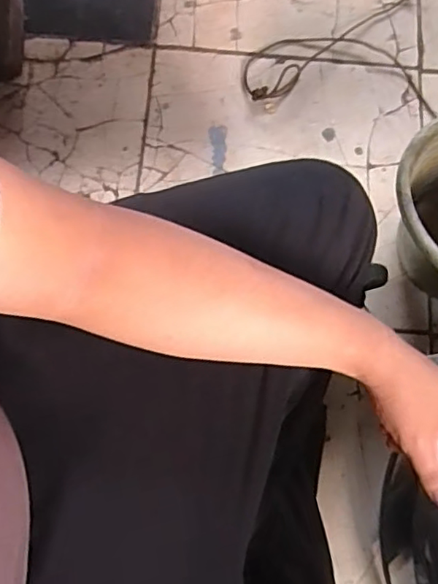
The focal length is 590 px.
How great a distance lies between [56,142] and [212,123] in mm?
214

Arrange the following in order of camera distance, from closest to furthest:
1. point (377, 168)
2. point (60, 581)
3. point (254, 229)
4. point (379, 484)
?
point (60, 581)
point (254, 229)
point (379, 484)
point (377, 168)

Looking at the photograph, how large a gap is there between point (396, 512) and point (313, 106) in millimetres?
541

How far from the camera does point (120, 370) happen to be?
17.86 inches

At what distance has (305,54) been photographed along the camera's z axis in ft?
2.68

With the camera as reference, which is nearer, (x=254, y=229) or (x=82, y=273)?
(x=82, y=273)

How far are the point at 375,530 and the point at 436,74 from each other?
24.55 inches

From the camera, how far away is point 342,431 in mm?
733

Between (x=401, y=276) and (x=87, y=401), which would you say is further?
(x=401, y=276)

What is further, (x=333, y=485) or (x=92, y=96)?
(x=92, y=96)

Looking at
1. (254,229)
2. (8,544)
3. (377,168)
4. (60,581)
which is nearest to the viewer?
(8,544)

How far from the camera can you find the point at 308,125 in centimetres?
80.3

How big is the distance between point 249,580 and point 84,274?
31.9 centimetres

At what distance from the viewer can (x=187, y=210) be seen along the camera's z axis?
20.75 inches

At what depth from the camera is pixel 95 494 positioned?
452 mm

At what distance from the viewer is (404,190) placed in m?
0.61

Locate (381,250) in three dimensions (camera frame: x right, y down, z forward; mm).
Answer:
(222, -58, 779)

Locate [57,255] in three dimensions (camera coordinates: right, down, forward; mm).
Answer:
(-100, -24, 378)

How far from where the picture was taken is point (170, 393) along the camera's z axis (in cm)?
46.0

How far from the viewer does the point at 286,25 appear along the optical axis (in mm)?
825

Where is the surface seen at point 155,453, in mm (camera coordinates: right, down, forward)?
(-46, 120, 459)

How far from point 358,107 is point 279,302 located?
1.557 feet

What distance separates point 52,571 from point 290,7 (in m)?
0.76
